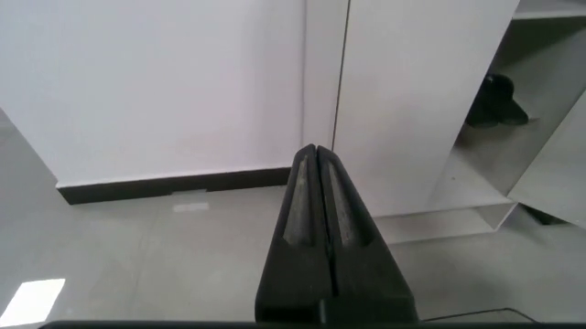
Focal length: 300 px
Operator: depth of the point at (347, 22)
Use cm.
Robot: 35.3
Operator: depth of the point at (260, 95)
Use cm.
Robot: 64.1
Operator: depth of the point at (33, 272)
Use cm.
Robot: 61.0
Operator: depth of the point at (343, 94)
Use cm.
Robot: 41.0
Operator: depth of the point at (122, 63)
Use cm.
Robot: 56.1
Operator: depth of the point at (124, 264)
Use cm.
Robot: 63.6
